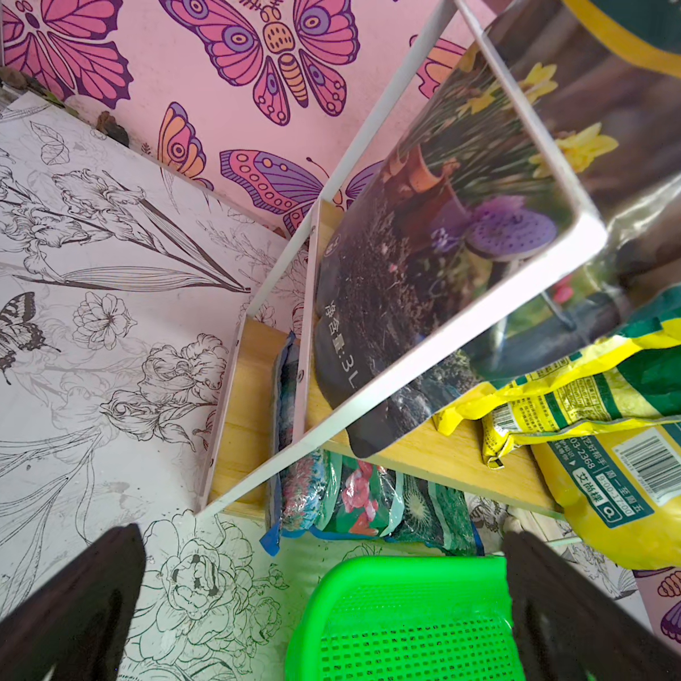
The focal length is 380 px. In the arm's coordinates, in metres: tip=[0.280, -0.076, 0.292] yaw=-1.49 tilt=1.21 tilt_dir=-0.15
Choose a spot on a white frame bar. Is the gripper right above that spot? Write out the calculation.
White frame bar: at (580, 242)
Spot straight below the gripper: (122, 624)
Error right in the picture ≈ 0.038 m
Error up in the picture ≈ 0.062 m
Picture right, in the arm's axes = (cos(yaw), sin(yaw)) = (cos(-1.49), sin(-1.49)) = (0.081, -0.997)
Picture up, in the arm's axes = (-sin(yaw), cos(yaw)) = (0.997, 0.081)
Move = error right * picture right + error up * picture up = 0.038 * (0.081, -0.997) + 0.062 * (0.997, 0.081) = (0.065, -0.033) m
Goal = tip + move = (0.280, -0.076) + (0.065, -0.033) = (0.345, -0.109) m
Length of the move = sqrt(0.065^2 + (-0.033)^2) = 0.073 m
Lined up (within 0.02 m)? 0.073 >= 0.02, so no
